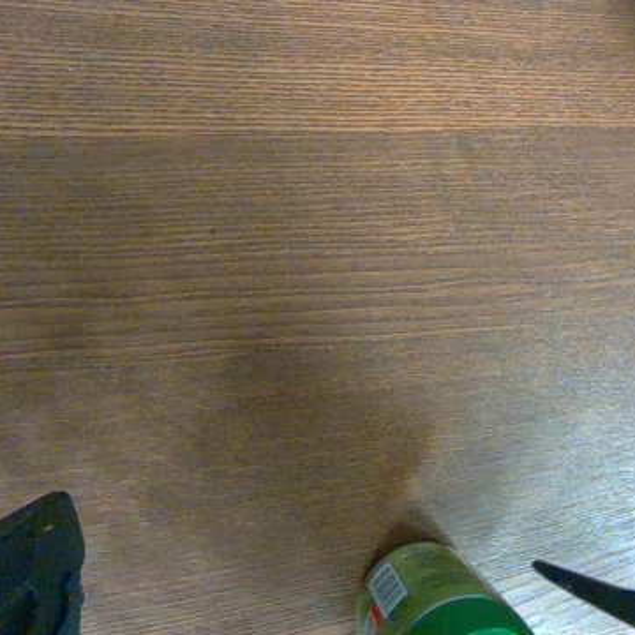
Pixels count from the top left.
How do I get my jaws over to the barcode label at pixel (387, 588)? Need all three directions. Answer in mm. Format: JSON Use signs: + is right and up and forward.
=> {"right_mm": 11, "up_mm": -157, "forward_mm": 112}
